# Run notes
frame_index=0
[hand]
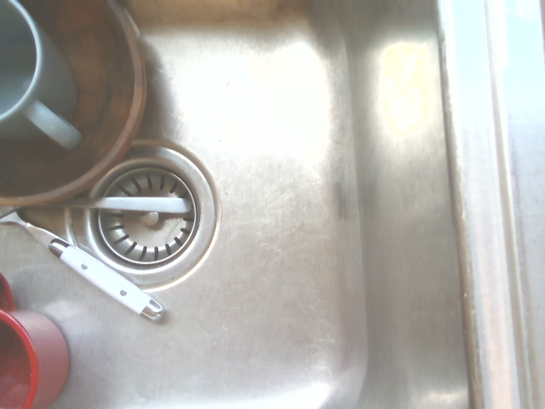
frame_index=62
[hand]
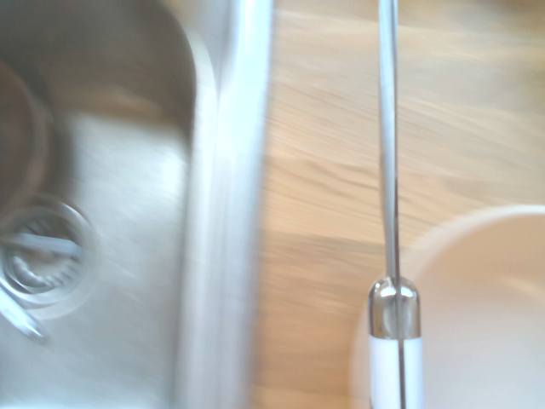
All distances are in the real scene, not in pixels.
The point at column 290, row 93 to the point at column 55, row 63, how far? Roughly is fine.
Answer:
about 28 cm
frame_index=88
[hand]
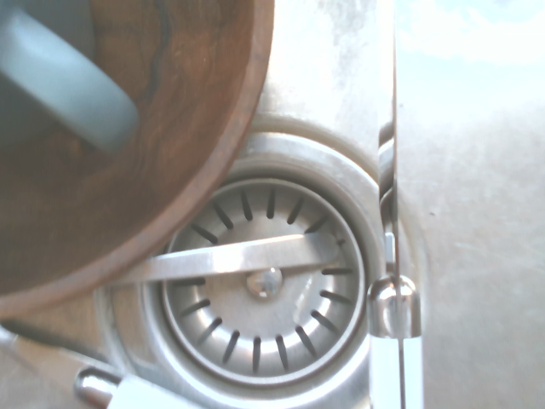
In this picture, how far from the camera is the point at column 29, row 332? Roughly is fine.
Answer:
about 18 cm
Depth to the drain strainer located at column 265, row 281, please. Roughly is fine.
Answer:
about 19 cm
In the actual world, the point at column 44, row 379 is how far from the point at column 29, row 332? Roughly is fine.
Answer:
about 2 cm
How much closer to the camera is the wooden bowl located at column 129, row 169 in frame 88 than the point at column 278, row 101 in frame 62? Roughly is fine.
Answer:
21 cm
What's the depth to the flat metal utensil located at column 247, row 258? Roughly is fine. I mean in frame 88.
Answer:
about 19 cm
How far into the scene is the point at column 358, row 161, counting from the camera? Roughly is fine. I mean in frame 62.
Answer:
about 38 cm
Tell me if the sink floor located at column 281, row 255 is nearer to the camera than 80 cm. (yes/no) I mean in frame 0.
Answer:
yes
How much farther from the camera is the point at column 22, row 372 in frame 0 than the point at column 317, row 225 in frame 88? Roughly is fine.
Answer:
19 cm
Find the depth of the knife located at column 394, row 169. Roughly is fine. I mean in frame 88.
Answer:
about 19 cm
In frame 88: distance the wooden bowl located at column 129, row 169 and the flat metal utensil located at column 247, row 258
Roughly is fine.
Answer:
about 5 cm
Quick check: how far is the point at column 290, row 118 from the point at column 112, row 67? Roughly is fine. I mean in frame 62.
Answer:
about 24 cm
